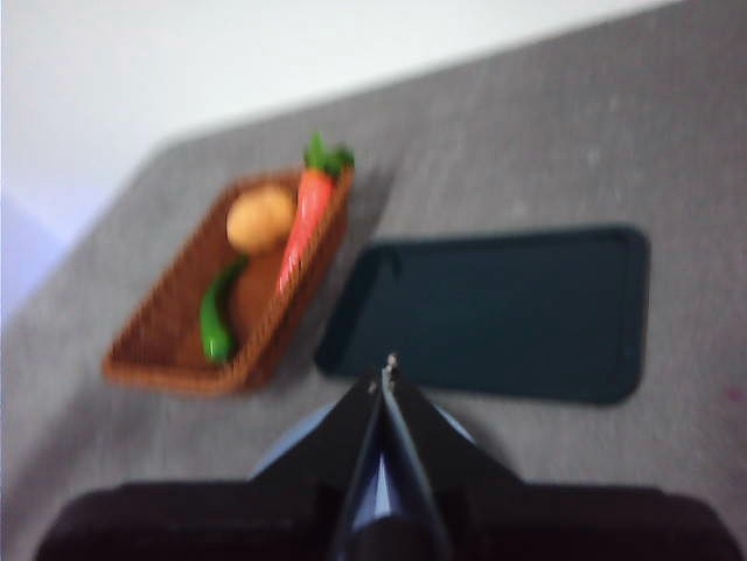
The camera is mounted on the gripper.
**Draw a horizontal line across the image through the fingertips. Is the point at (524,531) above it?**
No

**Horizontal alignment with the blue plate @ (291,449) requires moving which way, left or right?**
Left

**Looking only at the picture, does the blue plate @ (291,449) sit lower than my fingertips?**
Yes

